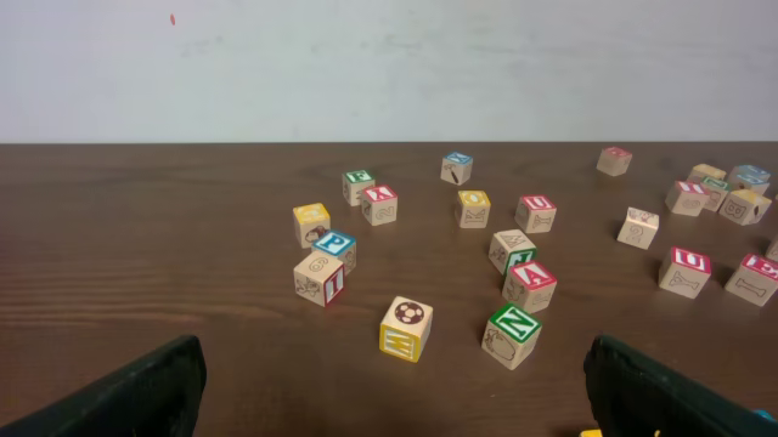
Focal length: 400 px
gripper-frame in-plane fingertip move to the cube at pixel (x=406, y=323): Right: 11 millimeters; down: 115 millimeters.
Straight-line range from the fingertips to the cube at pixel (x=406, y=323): 185 millimeters.
